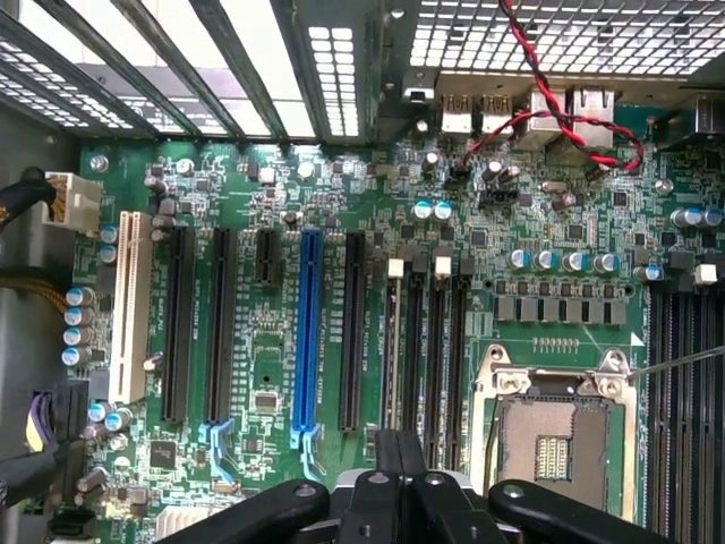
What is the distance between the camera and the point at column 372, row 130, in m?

Roughly 0.198 metres

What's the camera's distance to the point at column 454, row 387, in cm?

Roughly 20.7 centimetres

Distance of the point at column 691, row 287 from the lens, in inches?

Roughly 7.5 inches

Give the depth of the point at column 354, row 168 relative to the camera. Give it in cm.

Roughly 21.4 centimetres

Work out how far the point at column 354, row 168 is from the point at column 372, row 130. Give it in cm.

Roughly 2.2 centimetres

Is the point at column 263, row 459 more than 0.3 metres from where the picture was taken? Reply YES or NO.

NO

